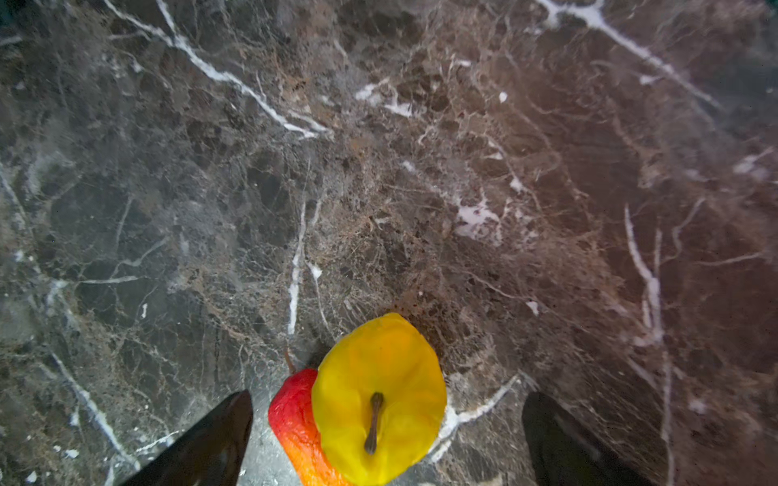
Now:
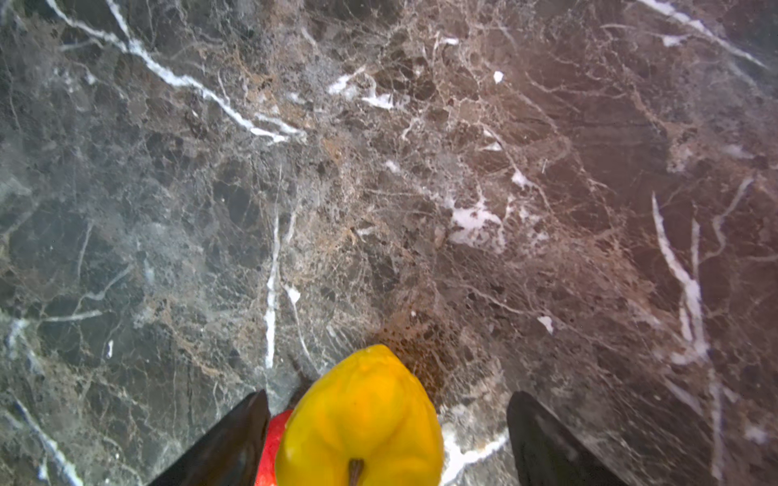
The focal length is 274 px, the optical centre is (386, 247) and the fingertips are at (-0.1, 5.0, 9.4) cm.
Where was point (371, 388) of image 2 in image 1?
[393, 338]
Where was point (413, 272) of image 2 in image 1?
[422, 258]
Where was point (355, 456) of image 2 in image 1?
[378, 390]
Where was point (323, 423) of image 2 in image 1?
[354, 361]
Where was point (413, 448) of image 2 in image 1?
[427, 384]
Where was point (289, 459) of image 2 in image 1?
[323, 391]
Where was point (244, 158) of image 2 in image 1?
[276, 149]
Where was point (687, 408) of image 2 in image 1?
[645, 382]
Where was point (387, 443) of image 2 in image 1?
[404, 381]
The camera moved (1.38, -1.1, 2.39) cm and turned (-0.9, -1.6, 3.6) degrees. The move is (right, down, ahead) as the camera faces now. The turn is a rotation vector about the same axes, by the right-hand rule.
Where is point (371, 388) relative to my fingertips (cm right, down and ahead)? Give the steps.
Same point in image 1: (393, 338)
Lens distortion: small
Corrected for the turn = (393, 338) rotated by (0.9, 1.6, -3.6) degrees = (406, 333)
Shift in y = 333 - 388 = -55 px
Pixels from centre = 333 - 247 = 86 px
Depth = (focal length * move down - pixels from centre * move ahead) / shift = (274 * (-1.1) - 86 * 2.39) / (-55) = (-301.4 - 205.54) / (-55) = -506.94 / (-55) = 9.2 cm
Right of the camera ~ -0.5 cm
Down from the camera ~ 4.4 cm
Offset = (right, down, depth) - fingertips = (-0.5, 4.4, 9.2) - (-0.1, 5.0, 9.4) = (-0.4, -0.6, -0.2) cm
Is that point where the fingertips would close? yes
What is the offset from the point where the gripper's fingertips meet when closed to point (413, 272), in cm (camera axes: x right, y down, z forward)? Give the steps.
Same point in image 1: (422, 258)
Lens distortion: small
Corrected for the turn = (422, 258) rotated by (0.9, 1.6, -3.6) degrees = (430, 251)
Shift in y = 251 - 272 = -21 px
Pixels from centre = 251 - 247 = 4 px
Depth = (focal length * move down - pixels from centre * move ahead) / shift = (274 * (-1.1) - 4 * 2.39) / (-21) = (-301.4 - 9.56) / (-21) = -310.96 / (-21) = 14.8 cm
Right of the camera ~ 1.5 cm
Down from the camera ~ 1.2 cm
Offset = (right, down, depth) - fingertips = (1.5, 1.2, 14.8) - (-0.1, 5.0, 9.4) = (1.6, -3.8, 5.4) cm
Is that point where the fingertips would close? no
